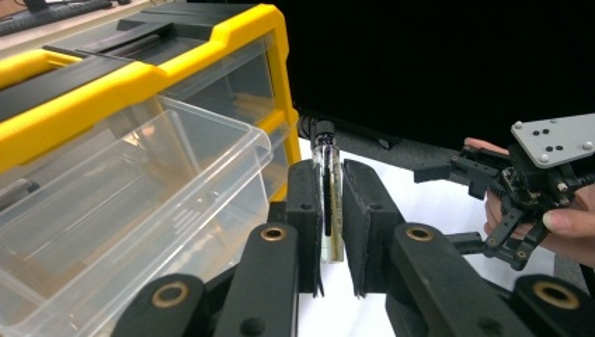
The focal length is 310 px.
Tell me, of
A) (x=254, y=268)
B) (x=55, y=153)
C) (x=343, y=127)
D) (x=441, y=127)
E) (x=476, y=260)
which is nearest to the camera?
(x=254, y=268)

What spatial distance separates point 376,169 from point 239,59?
36.6 cm

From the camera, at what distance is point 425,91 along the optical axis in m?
1.309

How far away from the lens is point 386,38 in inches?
49.27

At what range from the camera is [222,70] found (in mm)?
229

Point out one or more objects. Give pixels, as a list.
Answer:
- pulled-out clear drawer [141,211]

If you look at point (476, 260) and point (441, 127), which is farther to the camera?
point (441, 127)

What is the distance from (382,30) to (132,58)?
1218mm

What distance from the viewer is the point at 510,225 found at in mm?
271

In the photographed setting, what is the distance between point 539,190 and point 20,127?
37.4 centimetres

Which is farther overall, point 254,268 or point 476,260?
point 476,260

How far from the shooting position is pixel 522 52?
1.042 meters

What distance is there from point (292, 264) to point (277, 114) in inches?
10.42

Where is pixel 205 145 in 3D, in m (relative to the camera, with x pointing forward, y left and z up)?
(0.194, 0.059, 0.015)

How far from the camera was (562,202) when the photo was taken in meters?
0.265

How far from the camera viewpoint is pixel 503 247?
0.881 ft

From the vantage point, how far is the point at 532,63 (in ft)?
3.441

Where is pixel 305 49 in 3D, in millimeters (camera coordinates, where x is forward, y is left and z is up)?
(1494, -35, 584)
